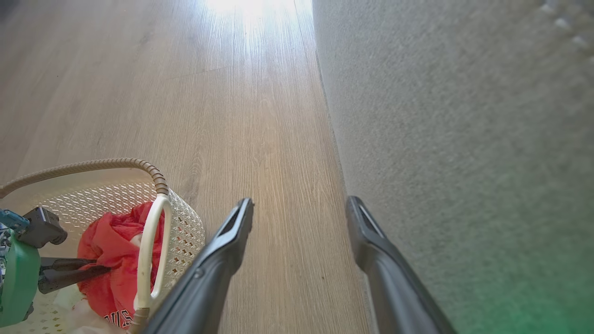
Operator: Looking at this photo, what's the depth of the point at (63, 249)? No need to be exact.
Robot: about 36 centimeters
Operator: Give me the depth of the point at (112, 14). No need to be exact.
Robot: about 80 centimeters
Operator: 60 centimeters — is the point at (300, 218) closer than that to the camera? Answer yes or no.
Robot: yes
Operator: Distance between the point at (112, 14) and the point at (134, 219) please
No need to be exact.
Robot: about 89 centimeters
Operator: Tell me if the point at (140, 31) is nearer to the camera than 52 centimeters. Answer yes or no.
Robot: no
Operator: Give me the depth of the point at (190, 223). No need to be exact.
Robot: about 33 centimeters
